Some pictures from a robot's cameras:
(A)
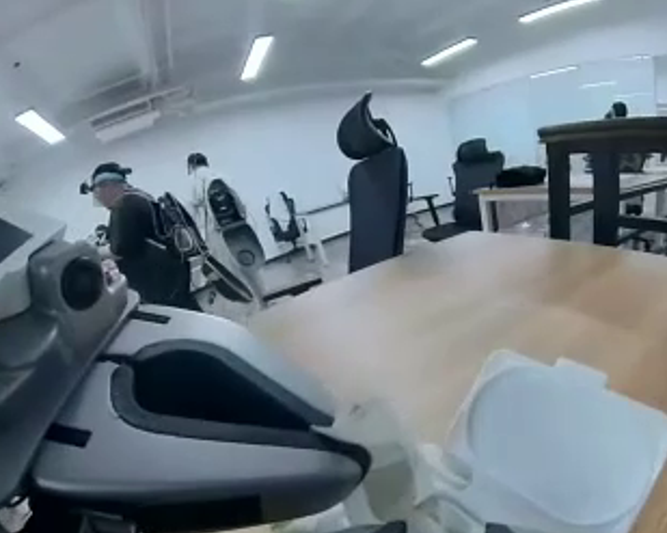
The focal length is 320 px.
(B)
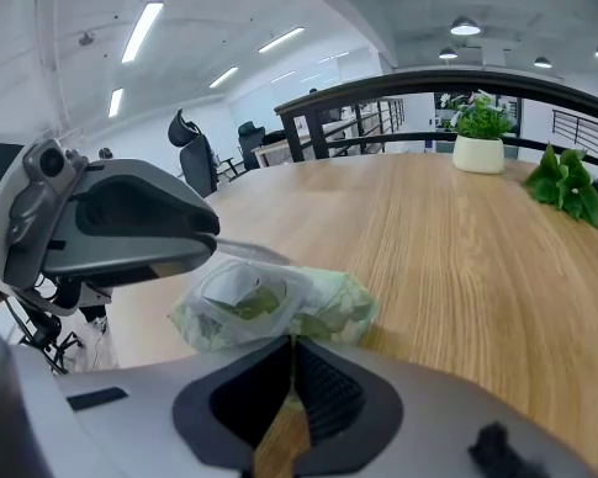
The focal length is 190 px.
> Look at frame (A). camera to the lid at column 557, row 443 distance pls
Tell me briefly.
About 0.09 metres from the camera.
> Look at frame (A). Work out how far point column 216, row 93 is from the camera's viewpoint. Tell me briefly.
Its depth is about 5.58 metres.
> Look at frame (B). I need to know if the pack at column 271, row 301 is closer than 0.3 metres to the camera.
Yes
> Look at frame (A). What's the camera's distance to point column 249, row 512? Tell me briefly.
Roughly 0.08 metres from the viewpoint.
